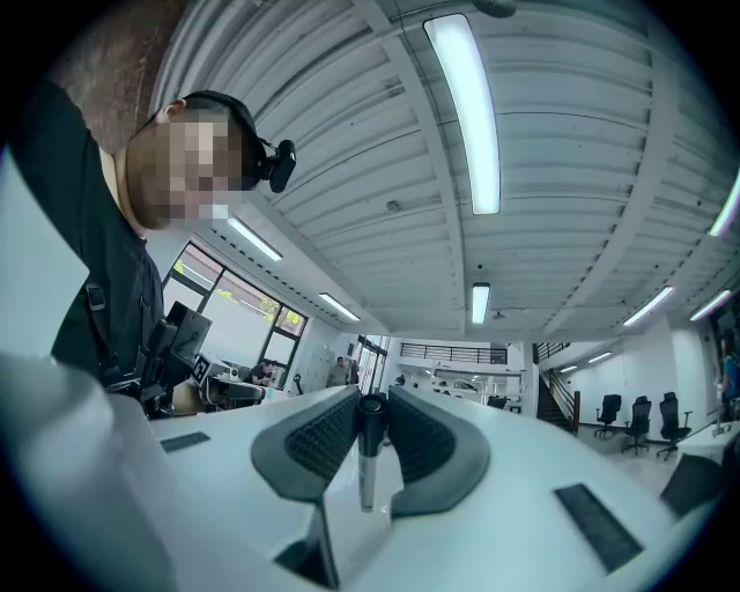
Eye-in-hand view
Question: How far away does the spot at (436,356) sit from the point where this was shot? Tell me briefly.
Answer: Somewhere near 5.38 meters.

Question: How far away does the spot at (454,268) sit from the point where this was shot? Tell me briefly.
Answer: Somewhere near 1.93 meters.

Question: How far away does the spot at (481,239) sit from the point where this was shot? Tell me briefly.
Answer: Somewhere near 1.67 meters.

Question: How far away does the spot at (522,324) sit from the point where this was shot? Tell me briefly.
Answer: Somewhere near 3.05 meters.

Question: How far away does the spot at (526,356) sit from the point where this was shot? Tell me briefly.
Answer: Somewhere near 2.94 meters.

Question: How far away does the spot at (525,266) sit from the point where this was shot? Tell me briefly.
Answer: Somewhere near 1.77 meters.

Question: what depth is the spot at (264,342) at
Answer in a sentence.
Answer: I'd estimate 3.79 meters.

Question: Checking: how far is the spot at (436,356) from the spot at (481,239)? Tell me briefly.
Answer: roughly 4.59 meters

